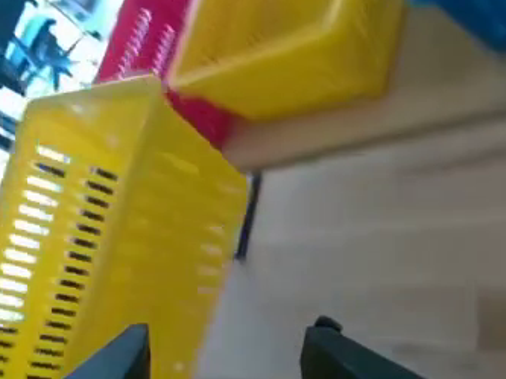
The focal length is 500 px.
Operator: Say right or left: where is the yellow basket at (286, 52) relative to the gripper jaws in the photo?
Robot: right
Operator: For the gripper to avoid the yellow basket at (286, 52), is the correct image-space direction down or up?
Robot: down
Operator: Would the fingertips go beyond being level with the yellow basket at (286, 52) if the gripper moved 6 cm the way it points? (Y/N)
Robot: N
